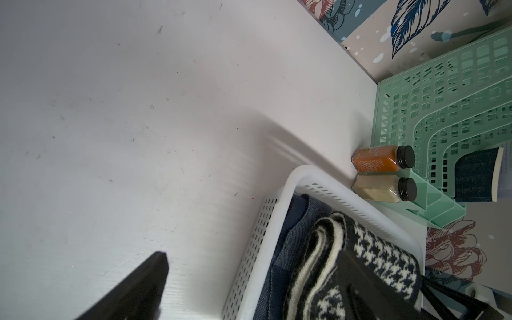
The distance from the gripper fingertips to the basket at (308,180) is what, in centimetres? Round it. roughly 18 centimetres
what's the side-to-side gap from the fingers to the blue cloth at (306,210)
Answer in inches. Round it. right by 3 inches
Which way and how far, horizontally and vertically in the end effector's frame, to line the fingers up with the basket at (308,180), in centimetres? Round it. right by 8 centimetres, down by 5 centimetres
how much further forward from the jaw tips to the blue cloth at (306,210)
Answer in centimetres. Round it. roughly 15 centimetres
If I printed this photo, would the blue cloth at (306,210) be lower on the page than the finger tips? no
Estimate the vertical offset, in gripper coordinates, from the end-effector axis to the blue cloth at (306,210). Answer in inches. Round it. down by 4 inches
